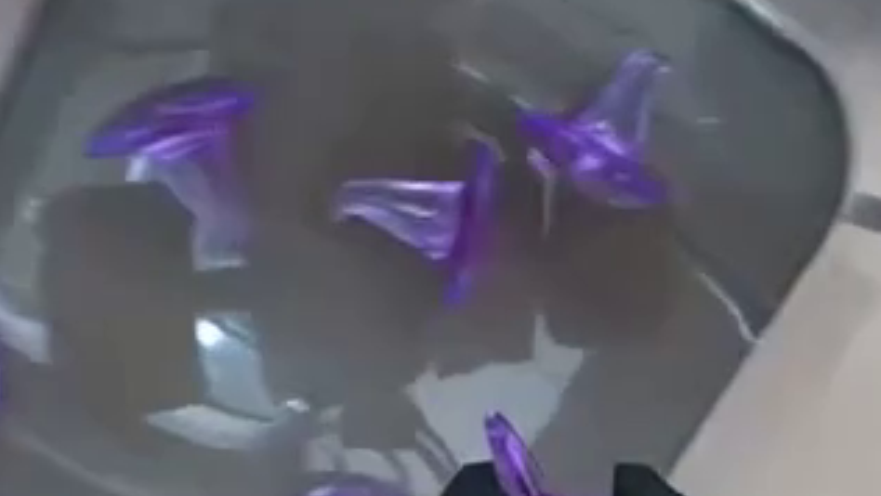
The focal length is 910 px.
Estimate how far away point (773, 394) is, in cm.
15.6
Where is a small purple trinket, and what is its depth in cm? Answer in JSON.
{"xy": [589, 146], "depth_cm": 13.8}
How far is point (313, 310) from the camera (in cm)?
13.9
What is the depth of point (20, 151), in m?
0.128
